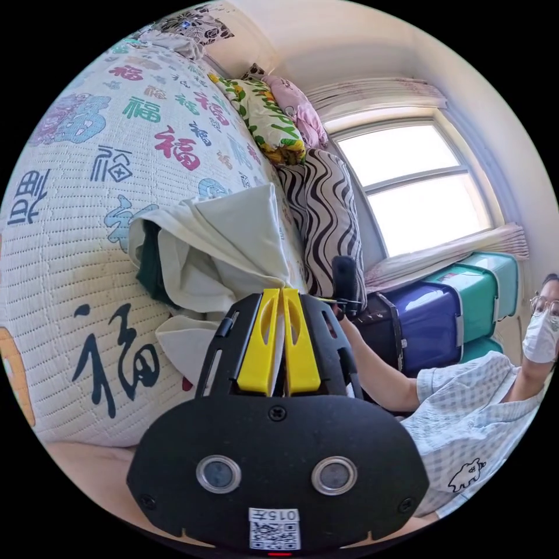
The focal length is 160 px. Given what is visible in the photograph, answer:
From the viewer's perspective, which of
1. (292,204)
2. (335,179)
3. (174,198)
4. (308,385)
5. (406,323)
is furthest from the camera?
(292,204)

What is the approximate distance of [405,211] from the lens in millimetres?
1179

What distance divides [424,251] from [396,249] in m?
0.301

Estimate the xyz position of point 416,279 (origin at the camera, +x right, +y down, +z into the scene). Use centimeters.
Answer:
(86.7, -4.1, 84.7)

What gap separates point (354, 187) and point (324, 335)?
1441 mm

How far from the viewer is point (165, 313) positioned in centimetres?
16.0

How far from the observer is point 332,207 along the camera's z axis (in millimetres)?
745

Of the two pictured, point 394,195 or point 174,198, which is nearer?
point 174,198

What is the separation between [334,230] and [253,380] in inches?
30.59

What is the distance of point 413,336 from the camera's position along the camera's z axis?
60.3 centimetres

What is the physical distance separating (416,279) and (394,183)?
3.289ft

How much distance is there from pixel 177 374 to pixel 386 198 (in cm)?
179.9

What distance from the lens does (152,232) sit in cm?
15.1

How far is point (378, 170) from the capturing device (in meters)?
1.205

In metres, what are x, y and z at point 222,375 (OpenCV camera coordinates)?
(-0.026, 0.039, 0.062)

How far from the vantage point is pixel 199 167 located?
255mm

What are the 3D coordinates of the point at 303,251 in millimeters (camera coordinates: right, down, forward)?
(119, -193, 908)

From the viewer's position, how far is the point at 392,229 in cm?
124.9

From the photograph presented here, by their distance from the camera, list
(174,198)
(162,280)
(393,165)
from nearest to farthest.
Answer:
(162,280) < (174,198) < (393,165)

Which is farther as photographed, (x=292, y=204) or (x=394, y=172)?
(x=394, y=172)

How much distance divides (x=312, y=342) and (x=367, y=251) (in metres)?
1.247

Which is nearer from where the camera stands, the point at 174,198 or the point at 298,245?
the point at 174,198

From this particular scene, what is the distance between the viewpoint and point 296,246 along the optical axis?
0.791m
